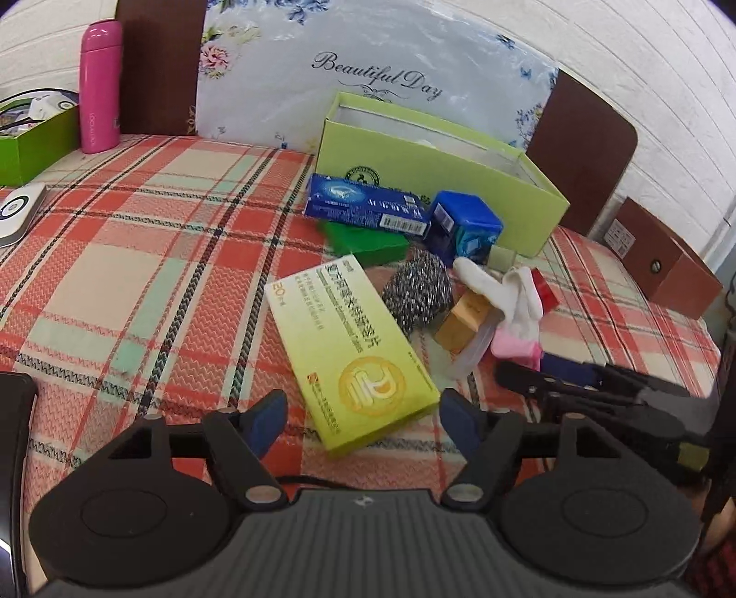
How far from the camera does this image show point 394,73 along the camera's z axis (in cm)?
36.3

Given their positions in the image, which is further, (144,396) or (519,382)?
(519,382)

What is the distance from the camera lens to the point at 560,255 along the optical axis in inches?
16.54

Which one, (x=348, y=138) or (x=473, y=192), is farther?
(x=473, y=192)

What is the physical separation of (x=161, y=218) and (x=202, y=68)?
0.833 ft

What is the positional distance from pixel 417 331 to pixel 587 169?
46.2 centimetres

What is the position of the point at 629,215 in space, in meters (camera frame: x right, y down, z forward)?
(0.496, -0.178, 0.473)

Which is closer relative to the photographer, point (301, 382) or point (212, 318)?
point (301, 382)

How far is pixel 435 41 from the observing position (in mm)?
328

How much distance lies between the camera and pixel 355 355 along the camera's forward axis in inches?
7.24

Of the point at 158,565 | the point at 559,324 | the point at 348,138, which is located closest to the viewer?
the point at 158,565

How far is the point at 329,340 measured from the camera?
0.191m

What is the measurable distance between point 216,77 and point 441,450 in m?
0.490

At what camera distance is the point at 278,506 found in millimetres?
57

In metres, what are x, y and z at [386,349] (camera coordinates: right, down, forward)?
(0.013, 0.021, 0.186)

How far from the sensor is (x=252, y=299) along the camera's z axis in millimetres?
232

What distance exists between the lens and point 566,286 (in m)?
0.375

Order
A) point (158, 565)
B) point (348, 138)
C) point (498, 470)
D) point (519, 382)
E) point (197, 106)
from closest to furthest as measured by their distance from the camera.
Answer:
point (158, 565) < point (498, 470) < point (519, 382) < point (348, 138) < point (197, 106)

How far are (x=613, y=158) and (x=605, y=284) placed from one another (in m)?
0.231

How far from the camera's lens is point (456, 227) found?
0.939 feet

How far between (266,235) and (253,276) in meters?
0.052

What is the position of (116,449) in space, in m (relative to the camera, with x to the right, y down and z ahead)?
(-0.065, 0.037, 0.068)

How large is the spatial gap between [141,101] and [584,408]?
2.001 ft
